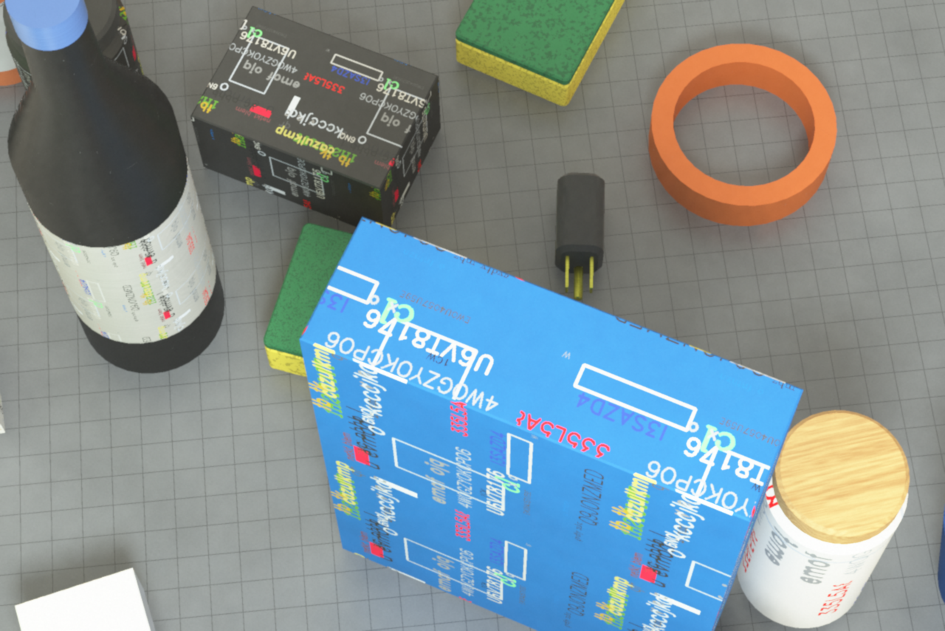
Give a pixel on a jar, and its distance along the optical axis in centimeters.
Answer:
(825, 519), 91.1 centimeters

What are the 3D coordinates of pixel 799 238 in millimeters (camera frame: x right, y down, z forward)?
(175, -41, 1126)

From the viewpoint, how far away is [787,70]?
114.1 cm

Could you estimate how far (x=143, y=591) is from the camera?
1043mm

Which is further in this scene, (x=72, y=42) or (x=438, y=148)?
(x=438, y=148)

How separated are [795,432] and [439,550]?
179 millimetres

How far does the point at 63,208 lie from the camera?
92.7 centimetres

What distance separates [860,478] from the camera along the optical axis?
918 millimetres

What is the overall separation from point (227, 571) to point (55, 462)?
10.8cm

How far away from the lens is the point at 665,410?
802 millimetres

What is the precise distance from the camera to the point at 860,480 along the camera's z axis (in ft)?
3.011

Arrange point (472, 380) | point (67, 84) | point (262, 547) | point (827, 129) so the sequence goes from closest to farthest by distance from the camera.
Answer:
point (472, 380) < point (67, 84) < point (262, 547) < point (827, 129)

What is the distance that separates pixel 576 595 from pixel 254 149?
30.2 cm

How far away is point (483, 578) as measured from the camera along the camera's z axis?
998mm

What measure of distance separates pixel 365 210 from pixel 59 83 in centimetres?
26.4

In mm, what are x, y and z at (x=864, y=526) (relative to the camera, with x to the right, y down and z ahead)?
(169, 91, 909)

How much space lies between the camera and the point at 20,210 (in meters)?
1.136

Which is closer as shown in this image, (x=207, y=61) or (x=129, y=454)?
(x=129, y=454)
